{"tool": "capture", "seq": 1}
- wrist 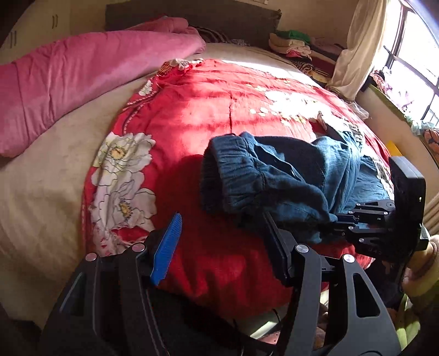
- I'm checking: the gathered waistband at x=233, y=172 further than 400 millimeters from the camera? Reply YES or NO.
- NO
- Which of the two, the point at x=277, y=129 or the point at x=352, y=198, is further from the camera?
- The point at x=277, y=129 lies farther out.
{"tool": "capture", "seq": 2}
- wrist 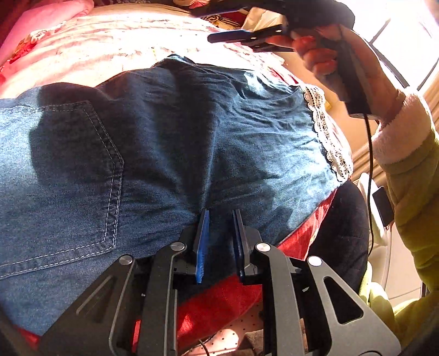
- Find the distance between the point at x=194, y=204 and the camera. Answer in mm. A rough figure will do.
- It's 109 millimeters away.
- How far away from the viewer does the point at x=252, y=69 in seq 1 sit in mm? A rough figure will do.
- Roughly 618 millimeters from the viewpoint.
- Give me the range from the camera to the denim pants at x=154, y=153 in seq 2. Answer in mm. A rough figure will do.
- 101 millimeters or so.
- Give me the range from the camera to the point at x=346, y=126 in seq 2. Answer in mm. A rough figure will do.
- About 1176 millimeters from the camera.
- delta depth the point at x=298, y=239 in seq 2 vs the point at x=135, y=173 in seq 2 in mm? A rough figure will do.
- 47 millimeters.
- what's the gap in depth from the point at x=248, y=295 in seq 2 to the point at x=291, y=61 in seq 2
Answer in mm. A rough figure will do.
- Depth difference is 1281 millimeters.
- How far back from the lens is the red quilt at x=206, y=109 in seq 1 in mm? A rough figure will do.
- It's 325 millimeters away.
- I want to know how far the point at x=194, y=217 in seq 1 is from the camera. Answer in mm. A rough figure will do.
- 183 millimeters, roughly.
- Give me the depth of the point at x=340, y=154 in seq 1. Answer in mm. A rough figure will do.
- 240 millimeters or so.
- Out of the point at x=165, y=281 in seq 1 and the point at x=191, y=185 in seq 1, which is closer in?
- The point at x=165, y=281 in seq 1 is closer.
